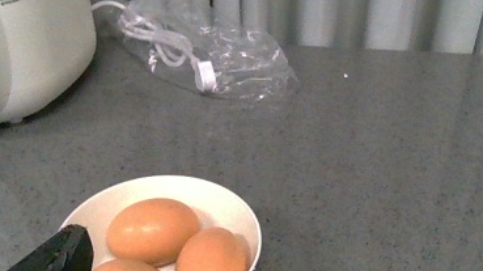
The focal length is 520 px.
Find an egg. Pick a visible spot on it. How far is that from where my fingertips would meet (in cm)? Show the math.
Where the fingertips would meet: pixel (291, 242), depth: about 10.0 cm
Egg: pixel (149, 231), depth: about 31.6 cm
Forward = object depth - fingertip depth = 31.6 - 10.0 = 21.6 cm
Right of the fingertips: about -6.9 cm
Down from the fingertips: about 4.2 cm
Straight-line distance = sqrt(forward^2 + right^2 + down^2) = sqrt(21.6^2 + (-6.9)^2 + 4.2^2) = 23.1 cm
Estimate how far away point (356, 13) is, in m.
0.701
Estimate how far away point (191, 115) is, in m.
0.521
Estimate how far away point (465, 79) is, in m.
0.610
